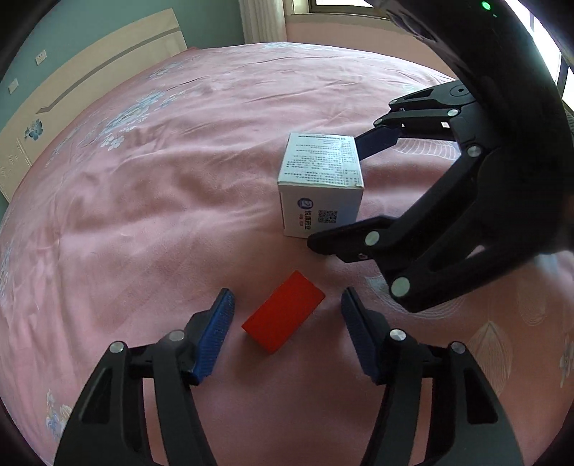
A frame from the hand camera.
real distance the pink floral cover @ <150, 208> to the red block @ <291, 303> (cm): 15.1
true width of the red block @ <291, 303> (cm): 1.9
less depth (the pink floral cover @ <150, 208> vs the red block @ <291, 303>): red block
